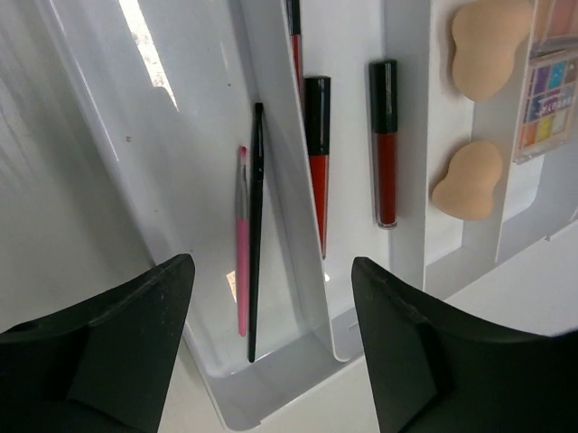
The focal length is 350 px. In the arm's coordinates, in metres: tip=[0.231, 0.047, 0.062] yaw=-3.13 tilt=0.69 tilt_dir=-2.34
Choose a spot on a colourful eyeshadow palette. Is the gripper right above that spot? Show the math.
Colourful eyeshadow palette: pixel (548, 101)
Going straight down, the gripper lands at: (231, 222)
Offset right in the picture ≈ 0.238 m
Offset up in the picture ≈ 0.054 m
Picture right, in the arm's axes = (cos(yaw), sin(yaw)) = (cos(-3.13), sin(-3.13)) = (-1.000, -0.012)
Picture up, in the arm's axes = (-sin(yaw), cos(yaw)) = (0.012, -1.000)
Move = offset right × picture right + offset up × picture up = 0.238 × (-1.000, -0.012) + 0.054 × (0.012, -1.000) = (-0.237, -0.057) m
Target = tip + move = (0.231, 0.047) + (-0.237, -0.057) = (-0.006, -0.010) m
Distance to move = √((-0.237)² + (-0.057)²) = 0.244 m
Lined up (within 0.02 m)? 0.244 ≥ 0.02, so no
